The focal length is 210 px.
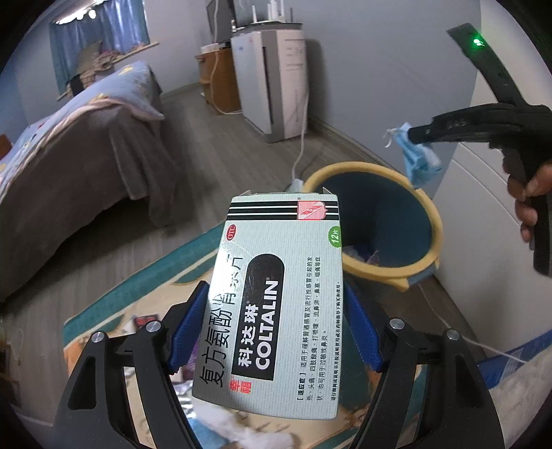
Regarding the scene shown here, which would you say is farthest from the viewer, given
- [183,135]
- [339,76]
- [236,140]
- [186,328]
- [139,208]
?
[183,135]

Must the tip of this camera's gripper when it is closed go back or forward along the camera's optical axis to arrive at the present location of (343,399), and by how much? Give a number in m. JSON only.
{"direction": "forward", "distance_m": 0.044}

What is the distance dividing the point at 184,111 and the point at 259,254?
77.36 inches

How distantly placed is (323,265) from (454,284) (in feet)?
1.866

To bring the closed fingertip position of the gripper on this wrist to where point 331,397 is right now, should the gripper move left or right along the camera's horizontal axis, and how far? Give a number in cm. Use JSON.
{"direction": "right", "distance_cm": 2.3}

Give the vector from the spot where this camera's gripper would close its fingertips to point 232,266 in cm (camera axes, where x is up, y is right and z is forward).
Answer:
(1.4, -2.3, -2.2)

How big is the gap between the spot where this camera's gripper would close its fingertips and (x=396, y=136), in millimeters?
222

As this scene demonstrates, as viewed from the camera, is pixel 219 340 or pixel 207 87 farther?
pixel 207 87

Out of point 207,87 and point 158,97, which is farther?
point 158,97

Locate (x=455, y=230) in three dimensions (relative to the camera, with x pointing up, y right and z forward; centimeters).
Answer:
(-0.6, 42.9, 37.4)

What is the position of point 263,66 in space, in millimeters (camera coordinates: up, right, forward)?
(666, -54, 693)

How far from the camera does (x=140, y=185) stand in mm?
560

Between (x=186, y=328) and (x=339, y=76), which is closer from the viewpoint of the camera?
(x=186, y=328)

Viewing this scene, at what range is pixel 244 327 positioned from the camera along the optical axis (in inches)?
3.55

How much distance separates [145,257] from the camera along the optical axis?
0.610 metres

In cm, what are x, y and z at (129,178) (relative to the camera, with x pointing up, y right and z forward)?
(15.0, -44.7, 52.2)

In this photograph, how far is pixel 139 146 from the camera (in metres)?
0.519

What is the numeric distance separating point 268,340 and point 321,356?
0.082 ft

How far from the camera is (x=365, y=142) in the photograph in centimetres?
76.9

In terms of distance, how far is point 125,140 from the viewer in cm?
47.0

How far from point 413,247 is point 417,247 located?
23 mm

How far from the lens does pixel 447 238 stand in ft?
1.332

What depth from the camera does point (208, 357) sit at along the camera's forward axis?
8.2cm

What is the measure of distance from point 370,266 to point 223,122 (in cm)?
132.1

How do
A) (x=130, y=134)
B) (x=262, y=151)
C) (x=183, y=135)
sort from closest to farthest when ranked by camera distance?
(x=130, y=134), (x=262, y=151), (x=183, y=135)

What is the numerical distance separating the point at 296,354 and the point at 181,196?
82.4cm

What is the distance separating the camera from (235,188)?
784 mm
